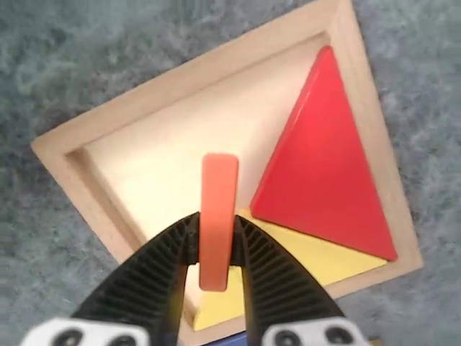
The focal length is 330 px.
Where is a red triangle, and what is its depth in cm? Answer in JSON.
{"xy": [315, 191], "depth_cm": 13.3}
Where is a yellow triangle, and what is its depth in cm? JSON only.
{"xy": [332, 262], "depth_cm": 14.5}
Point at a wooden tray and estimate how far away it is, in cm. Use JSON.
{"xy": [124, 160], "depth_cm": 13.4}
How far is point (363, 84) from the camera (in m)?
0.12
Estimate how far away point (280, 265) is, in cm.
9.7
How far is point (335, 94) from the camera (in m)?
0.12
